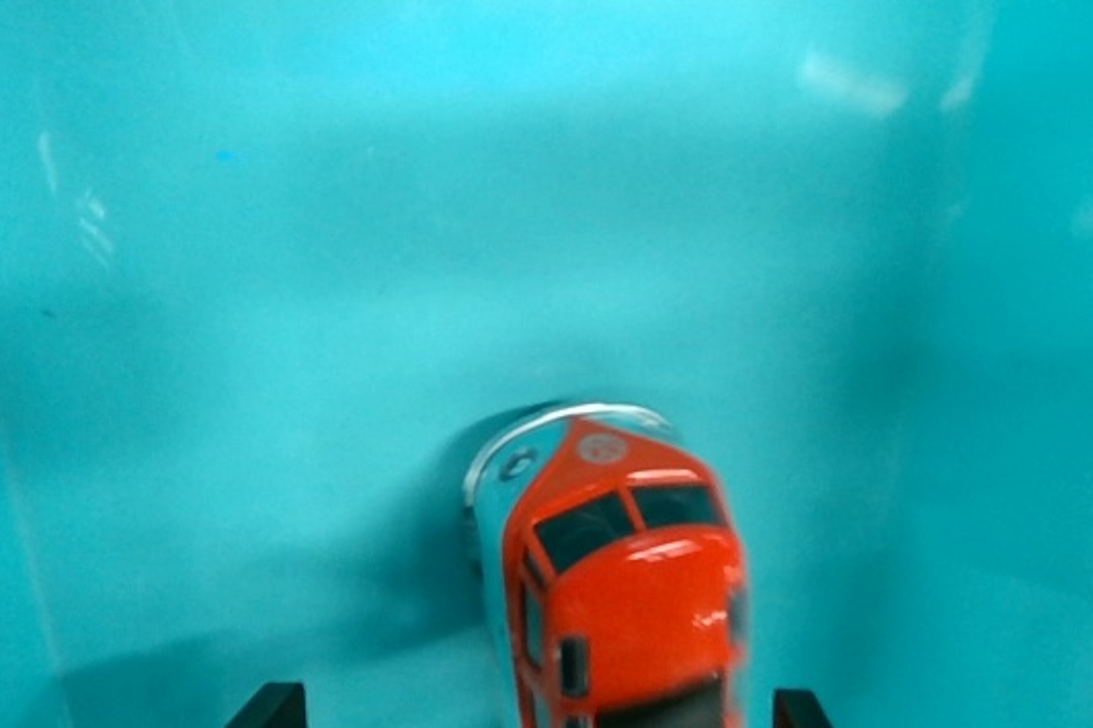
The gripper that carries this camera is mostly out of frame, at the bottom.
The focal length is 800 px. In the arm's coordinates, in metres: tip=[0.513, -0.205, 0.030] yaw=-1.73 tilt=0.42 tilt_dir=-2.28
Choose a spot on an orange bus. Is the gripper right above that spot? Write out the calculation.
Orange bus: at (622, 681)
Spot straight below the gripper: (545, 704)
Offset right in the image: about 0.007 m
Offset up in the image: about 0.022 m
Image right, in the arm's axes = (cos(yaw), sin(yaw)) = (cos(-1.73), sin(-1.73)) = (-0.159, -0.987)
Image up, in the arm's axes = (-sin(yaw), cos(yaw)) = (0.987, -0.159)
Move = offset right * image right + offset up * image up = 0.007 * (-0.159, -0.987) + 0.022 * (0.987, -0.159) = (0.021, -0.010) m
New position = tip + move = (0.513, -0.205) + (0.021, -0.010) = (0.534, -0.215) m
Length of the move = sqrt(0.021^2 + (-0.010)^2) = 0.023 m
Lined up (within 0.02 m)? 0.023 >= 0.02, so no
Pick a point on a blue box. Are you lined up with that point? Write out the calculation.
Blue box: at (245, 329)
Spot straight below the gripper: (545, 704)
Offset right in the image: about -0.047 m
Offset up in the image: about 0.079 m
Image right, in the arm's axes = (cos(yaw), sin(yaw)) = (cos(-1.73), sin(-1.73)) = (-0.159, -0.987)
Image up, in the arm's axes = (-sin(yaw), cos(yaw)) = (0.987, -0.159)
Move = offset right * image right + offset up * image up = -0.047 * (-0.159, -0.987) + 0.079 * (0.987, -0.159) = (0.085, 0.034) m
New position = tip + move = (0.513, -0.205) + (0.085, 0.034) = (0.598, -0.171) m
Length of the move = sqrt(0.085^2 + 0.034^2) = 0.092 m
Lined up (within 0.02 m)? 0.092 >= 0.02, so no
